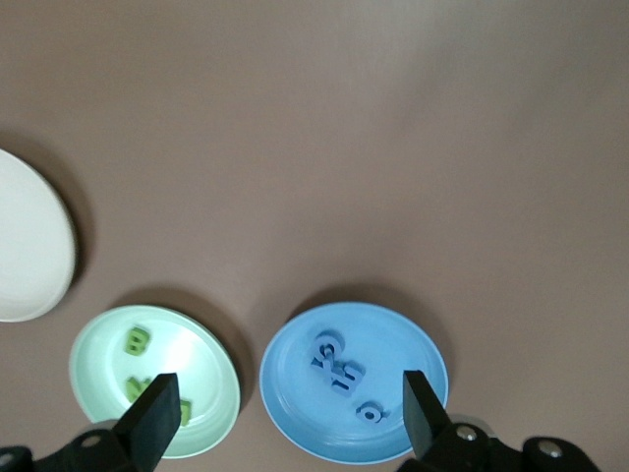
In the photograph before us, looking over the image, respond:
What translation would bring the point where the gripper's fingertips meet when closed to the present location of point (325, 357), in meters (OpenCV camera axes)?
(0.020, 0.065, 0.233)

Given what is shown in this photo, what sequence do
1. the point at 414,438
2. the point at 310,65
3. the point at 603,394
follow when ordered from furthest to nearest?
the point at 603,394
the point at 310,65
the point at 414,438

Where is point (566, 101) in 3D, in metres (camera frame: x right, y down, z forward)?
(0.218, -0.119, 0.329)

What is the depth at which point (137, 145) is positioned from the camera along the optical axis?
1.232 ft

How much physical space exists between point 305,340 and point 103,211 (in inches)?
9.91

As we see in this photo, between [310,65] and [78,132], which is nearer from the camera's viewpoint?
[310,65]

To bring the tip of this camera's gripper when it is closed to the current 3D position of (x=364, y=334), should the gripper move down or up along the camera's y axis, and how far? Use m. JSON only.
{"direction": "down", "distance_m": 0.041}

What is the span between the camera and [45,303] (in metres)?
0.419

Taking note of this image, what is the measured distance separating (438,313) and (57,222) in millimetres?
414

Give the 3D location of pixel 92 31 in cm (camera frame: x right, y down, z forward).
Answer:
(-20.9, -19.2, 35.1)

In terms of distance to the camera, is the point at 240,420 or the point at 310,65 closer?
the point at 310,65

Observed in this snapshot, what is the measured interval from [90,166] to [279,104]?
0.675ft

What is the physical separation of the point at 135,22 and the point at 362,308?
343mm

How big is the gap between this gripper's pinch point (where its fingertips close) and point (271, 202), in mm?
236

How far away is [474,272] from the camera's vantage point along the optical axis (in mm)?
377

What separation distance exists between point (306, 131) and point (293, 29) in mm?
88

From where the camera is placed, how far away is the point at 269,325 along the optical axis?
1.356 ft

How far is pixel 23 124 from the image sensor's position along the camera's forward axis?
381 mm

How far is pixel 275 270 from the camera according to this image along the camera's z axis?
396mm

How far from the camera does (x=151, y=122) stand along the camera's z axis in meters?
0.368

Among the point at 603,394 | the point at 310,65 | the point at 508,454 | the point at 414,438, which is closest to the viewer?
the point at 508,454

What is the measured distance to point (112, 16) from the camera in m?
0.346

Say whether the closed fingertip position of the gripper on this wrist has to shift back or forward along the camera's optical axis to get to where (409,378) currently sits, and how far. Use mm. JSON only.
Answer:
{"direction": "back", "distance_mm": 24}

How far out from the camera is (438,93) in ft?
1.106

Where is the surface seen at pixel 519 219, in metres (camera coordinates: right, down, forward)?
(0.192, -0.017, 0.359)

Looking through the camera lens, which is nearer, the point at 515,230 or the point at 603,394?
the point at 515,230

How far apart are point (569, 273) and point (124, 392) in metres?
0.509
